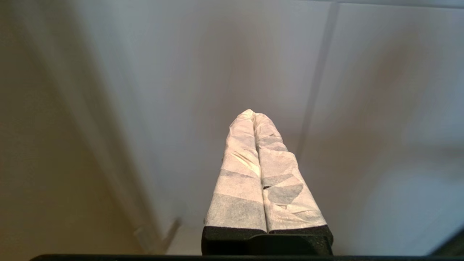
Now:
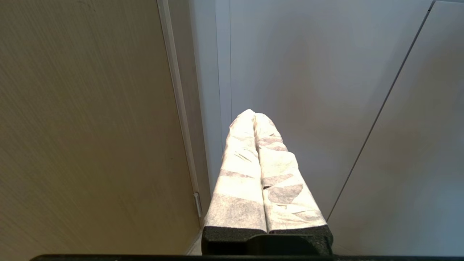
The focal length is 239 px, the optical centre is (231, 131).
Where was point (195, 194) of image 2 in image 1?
[136, 232]
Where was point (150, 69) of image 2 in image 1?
[30, 107]
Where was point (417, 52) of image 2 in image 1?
[332, 56]
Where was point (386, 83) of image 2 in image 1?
[309, 89]
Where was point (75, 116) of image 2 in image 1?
out of view
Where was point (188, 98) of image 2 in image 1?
[99, 129]
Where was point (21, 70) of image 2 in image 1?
out of view
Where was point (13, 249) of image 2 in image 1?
out of view
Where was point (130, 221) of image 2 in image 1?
out of view
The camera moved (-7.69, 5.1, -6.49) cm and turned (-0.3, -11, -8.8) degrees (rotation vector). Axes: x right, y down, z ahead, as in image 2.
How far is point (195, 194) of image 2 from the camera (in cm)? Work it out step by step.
Same point in image 1: (136, 232)
Lens distortion: small
With the camera's turn undone = (136, 232) rotated by (0.3, 11, 8.8) degrees = (173, 213)
Disparity in x = 173 - 195 = -22 px
Pixels from centre = 173 - 231 = -58 px
Depth = (focal length · move right - pixels from centre · move ahead) / disparity = (239 · (-7.69) - (-58) · (-6.49)) / (-22) = (-1837.91 - 376.42) / (-22) = -2214.33 / (-22) = 100.7 cm
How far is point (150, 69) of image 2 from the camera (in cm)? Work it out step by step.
Same point in image 1: (30, 107)
Lens distortion: small
With the camera's turn undone = (30, 107) rotated by (0.3, 11, 8.8) degrees = (103, 85)
Disparity in x = 103 - 150 = -47 px
Pixels from centre = 103 - 231 = -128 px
Depth = (focal length · move right - pixels from centre · move ahead) / disparity = (239 · (-7.69) - (-128) · (-6.49)) / (-47) = (-1837.91 - 830.72) / (-47) = -2668.63 / (-47) = 56.8 cm
